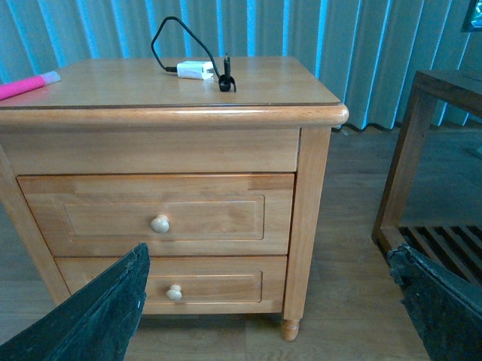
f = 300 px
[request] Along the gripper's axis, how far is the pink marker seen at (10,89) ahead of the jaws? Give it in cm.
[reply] In the pointing direction, the distance still to close between the jaws and the pink marker seen at (10,89) is 31.6 centimetres.
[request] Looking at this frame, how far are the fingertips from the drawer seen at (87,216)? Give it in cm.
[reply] Measured from the fingertips, the drawer seen at (87,216) is 40.4 centimetres away.
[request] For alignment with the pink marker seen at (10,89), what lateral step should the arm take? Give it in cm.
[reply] Compared with the fingertips, the pink marker seen at (10,89) sits off to the side by 30.7 centimetres to the left.
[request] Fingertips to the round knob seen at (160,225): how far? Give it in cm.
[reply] Distance from the claw tips to the round knob seen at (160,225) is estimated at 34.0 centimetres.
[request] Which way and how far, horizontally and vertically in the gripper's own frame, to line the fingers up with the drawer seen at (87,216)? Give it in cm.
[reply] The in-plane displacement from the gripper axis to the drawer seen at (87,216) amounts to 23.2 centimetres to the left and 18.7 centimetres down.
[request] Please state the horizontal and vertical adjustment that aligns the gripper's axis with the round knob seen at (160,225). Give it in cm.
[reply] The alignment correction needed for the round knob seen at (160,225) in the tool frame is 12.2 centimetres to the left and 18.8 centimetres down.
